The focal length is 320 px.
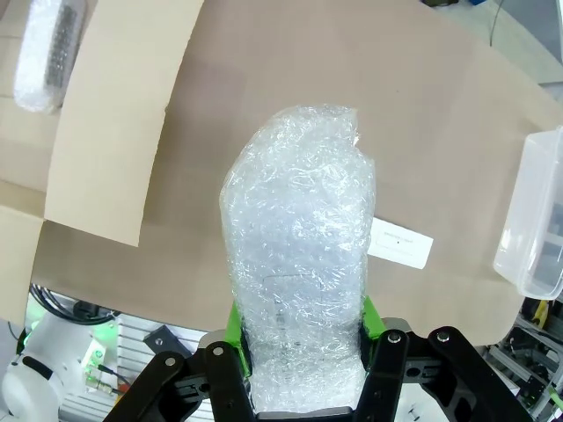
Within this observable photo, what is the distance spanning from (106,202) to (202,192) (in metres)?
0.147

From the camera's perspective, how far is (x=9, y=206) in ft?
0.928

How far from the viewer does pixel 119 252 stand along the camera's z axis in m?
0.408

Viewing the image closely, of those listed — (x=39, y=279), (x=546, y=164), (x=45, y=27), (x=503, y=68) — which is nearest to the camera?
(x=45, y=27)

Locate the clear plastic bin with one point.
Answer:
(533, 220)

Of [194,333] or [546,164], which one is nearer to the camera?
[546,164]

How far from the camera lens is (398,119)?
1.452 ft

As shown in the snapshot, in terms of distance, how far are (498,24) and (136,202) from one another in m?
2.156

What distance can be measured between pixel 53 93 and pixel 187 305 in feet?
1.143

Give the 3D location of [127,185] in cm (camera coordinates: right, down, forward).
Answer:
(-15.0, -2.9, 28.7)

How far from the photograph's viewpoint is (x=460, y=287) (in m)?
0.532

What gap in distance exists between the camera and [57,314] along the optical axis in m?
0.507

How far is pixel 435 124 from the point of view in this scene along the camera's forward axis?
456mm

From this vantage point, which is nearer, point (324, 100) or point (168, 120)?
point (168, 120)

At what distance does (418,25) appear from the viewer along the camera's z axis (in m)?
0.419

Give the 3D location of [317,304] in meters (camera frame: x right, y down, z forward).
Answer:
(0.013, 0.033, 0.114)

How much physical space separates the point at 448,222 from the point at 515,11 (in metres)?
2.040

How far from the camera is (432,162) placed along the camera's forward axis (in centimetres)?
46.7

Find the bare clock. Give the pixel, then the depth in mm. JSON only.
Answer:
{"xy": [400, 243], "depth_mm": 402}
